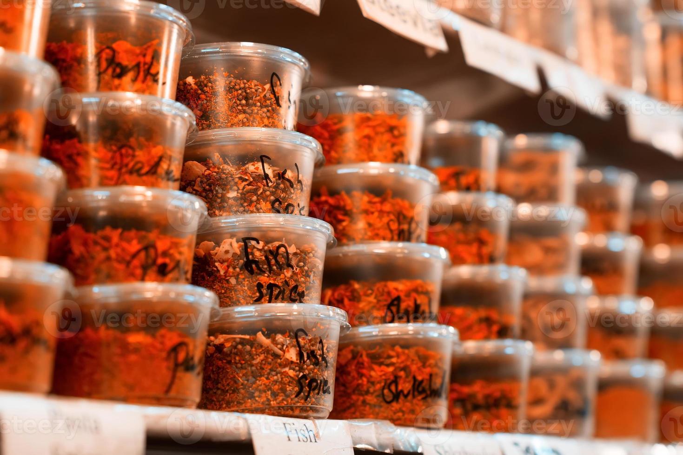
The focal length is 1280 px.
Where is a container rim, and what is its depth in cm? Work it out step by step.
Location: (261, 138)
Opposite edges: (199, 133), (321, 146)
Size in pixels = √((321 - 199)² + (146 - 133)²) = 123 px
Physical size ≈ 10.2 cm
Distance = focal length · physical size / size in pixels = 1280 · 10.2 / 123 = 106.1 cm
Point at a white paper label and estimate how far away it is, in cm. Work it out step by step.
Location: (499, 55)
Opposite edges: (460, 29), (540, 82)
Size in pixels = √((540 - 460)² + (82 - 29)²) = 96 px
Physical size ≈ 9.8 cm
Distance = focal length · physical size / size in pixels = 1280 · 9.8 / 96 = 130.7 cm
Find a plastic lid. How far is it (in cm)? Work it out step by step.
Location: (147, 294)
Opposite edges: (76, 291), (216, 295)
Size in pixels = √((216 - 76)² + (295 - 291)²) = 140 px
Physical size ≈ 9.9 cm
Distance = focal length · physical size / size in pixels = 1280 · 9.9 / 140 = 90.5 cm
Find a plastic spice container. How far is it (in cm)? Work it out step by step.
Location: (135, 344)
Opposite edges: (55, 366), (208, 326)
Size in pixels = √((208 - 55)² + (366 - 326)²) = 158 px
Physical size ≈ 11.1 cm
Distance = focal length · physical size / size in pixels = 1280 · 11.1 / 158 = 89.9 cm
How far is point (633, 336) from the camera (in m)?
1.557
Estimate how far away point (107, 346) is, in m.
0.889
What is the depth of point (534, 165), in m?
1.459
